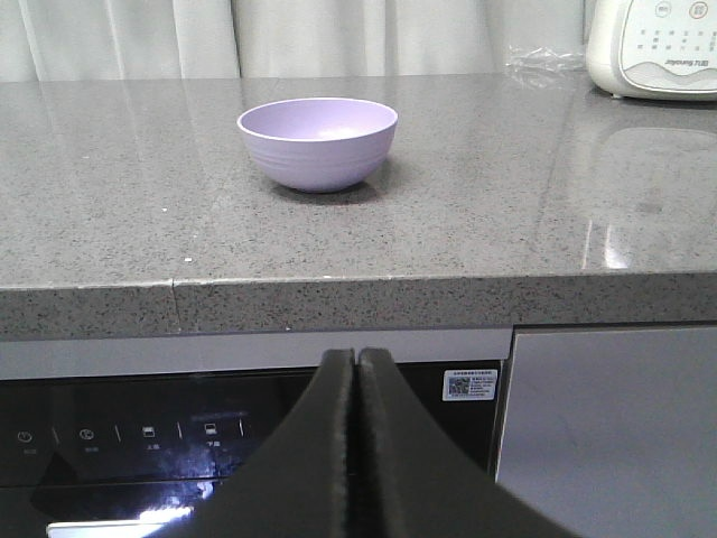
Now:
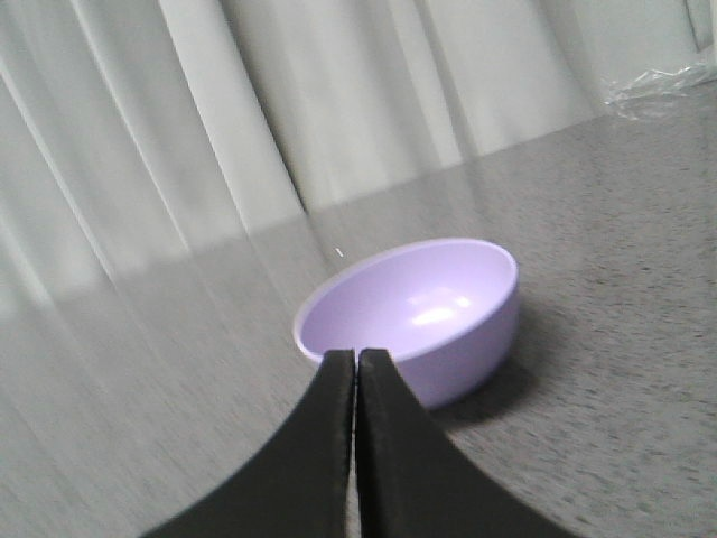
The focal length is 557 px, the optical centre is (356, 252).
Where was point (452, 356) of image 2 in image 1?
[340, 150]
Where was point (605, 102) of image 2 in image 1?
[505, 64]
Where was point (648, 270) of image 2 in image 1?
[478, 159]
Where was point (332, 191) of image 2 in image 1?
[269, 65]
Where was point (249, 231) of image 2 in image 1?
[185, 78]
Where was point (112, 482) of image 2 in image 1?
[65, 197]
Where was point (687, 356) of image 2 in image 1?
[476, 196]
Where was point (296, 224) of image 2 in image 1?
[230, 81]
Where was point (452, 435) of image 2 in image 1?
[325, 207]
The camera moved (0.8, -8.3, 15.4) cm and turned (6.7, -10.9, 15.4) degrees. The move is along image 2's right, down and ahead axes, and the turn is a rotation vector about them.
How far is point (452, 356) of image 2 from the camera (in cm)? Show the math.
Same point in image 1: (340, 150)
Lens distortion: small
Without the rotation = (340, 150) rotated by (-6.7, 10.9, -15.4) degrees = (427, 209)
Shift in y = 209 − 356 = -147 px
Pixels from centre = 209 − 252 = -43 px
Depth = (focal length × move down − pixels from centre × move ahead) ÷ shift = (557 × (-8.3) − (-43) × 15.4) ÷ (-147) = (-4623.1 − (-662.2)) ÷ (-147) = -3960.9 ÷ (-147) = 26.9 cm
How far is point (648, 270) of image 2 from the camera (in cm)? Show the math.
Same point in image 1: (478, 159)
Lens distortion: small
Without the rotation = (478, 159) rotated by (-6.7, 10.9, -15.4) degrees = (569, 176)
Shift in y = 176 − 270 = -94 px
Pixels from centre = 176 − 252 = -76 px
Depth = (focal length × move down − pixels from centre × move ahead) ÷ shift = (557 × (-8.3) − (-76) × 15.4) ÷ (-94) = (-4623.1 − (-1170.4)) ÷ (-94) = -3452.7 ÷ (-94) = 36.7 cm
